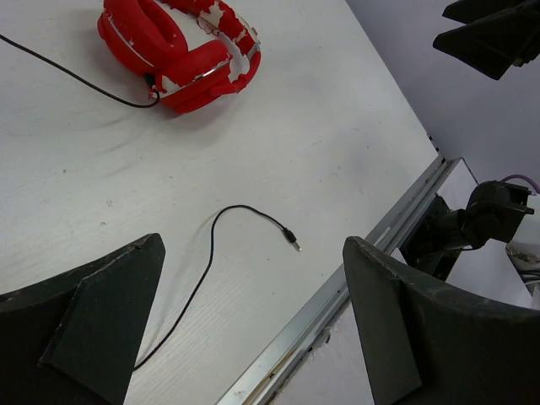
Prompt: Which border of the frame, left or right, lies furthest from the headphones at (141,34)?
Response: Right

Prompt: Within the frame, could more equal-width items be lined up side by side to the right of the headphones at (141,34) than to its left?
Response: Yes

